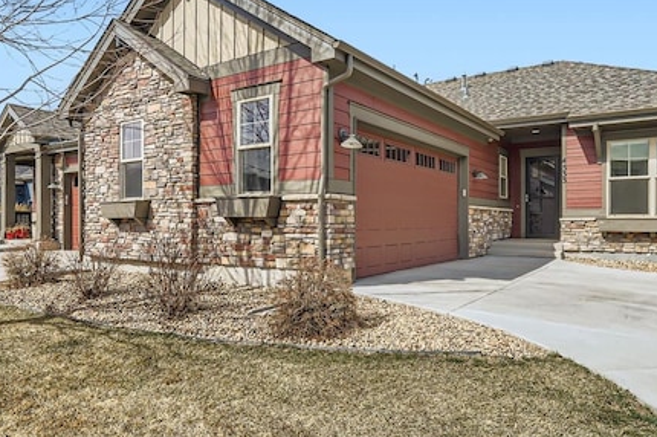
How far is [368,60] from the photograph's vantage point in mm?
7705

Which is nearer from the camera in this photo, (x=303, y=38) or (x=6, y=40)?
(x=6, y=40)

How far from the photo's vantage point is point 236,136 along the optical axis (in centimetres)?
857

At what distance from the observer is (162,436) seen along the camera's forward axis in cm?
316

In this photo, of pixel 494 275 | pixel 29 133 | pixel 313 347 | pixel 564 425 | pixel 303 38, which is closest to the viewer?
pixel 564 425

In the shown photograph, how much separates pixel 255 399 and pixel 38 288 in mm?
6621

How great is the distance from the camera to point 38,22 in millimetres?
5559

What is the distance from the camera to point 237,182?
856cm

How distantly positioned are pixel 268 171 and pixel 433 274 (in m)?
3.89

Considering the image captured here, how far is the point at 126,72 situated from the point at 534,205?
12.1 meters

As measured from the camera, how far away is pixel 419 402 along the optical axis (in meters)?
3.54

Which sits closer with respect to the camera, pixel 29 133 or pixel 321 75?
pixel 321 75

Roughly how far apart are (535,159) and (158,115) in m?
11.2

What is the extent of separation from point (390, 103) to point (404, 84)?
0.50m

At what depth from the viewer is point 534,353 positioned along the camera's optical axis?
4582mm

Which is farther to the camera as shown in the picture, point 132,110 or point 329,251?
point 132,110

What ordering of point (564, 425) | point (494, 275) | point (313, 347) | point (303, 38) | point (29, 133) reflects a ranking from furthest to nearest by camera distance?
point (29, 133)
point (494, 275)
point (303, 38)
point (313, 347)
point (564, 425)

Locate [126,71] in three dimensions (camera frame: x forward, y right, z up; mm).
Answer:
(9953, -4279, 3140)

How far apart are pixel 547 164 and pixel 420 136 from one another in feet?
22.2

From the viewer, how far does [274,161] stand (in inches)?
319

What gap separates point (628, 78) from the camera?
12779 mm

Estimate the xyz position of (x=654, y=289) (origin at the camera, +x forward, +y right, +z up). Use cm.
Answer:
(791, 559, -121)

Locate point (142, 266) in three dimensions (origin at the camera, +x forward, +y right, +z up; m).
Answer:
(9.92, -3.81, -0.97)
